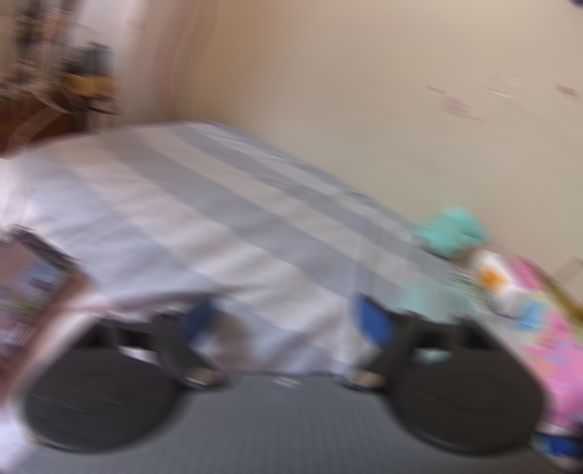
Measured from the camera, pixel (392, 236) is 0.348 m away.
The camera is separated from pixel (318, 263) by 0.236 m.
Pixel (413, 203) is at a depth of 0.441 m.
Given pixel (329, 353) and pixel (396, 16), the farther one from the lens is pixel (396, 16).
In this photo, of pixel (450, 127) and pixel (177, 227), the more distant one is pixel (450, 127).
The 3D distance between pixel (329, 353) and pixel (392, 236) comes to 0.234 m.
